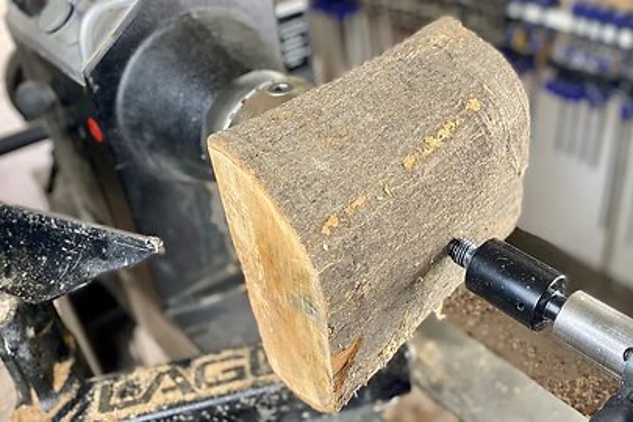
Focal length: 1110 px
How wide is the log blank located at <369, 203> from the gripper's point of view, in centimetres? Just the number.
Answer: 16.2
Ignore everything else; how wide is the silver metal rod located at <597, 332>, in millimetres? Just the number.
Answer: 33
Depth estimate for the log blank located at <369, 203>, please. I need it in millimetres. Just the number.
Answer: 655
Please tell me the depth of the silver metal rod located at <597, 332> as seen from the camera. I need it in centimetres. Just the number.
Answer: 66.1
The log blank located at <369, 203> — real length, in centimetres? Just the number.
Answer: 23.5
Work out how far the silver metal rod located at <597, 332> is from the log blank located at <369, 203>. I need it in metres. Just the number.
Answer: 0.156
